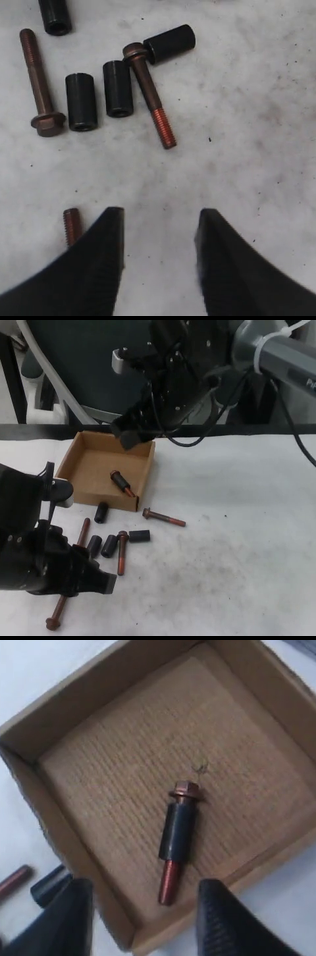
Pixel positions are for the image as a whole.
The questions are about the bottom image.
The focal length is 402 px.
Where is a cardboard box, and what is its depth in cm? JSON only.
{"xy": [97, 694], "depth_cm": 26.1}
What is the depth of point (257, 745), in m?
0.26
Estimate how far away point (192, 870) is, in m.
0.25
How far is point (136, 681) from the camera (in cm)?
27.3
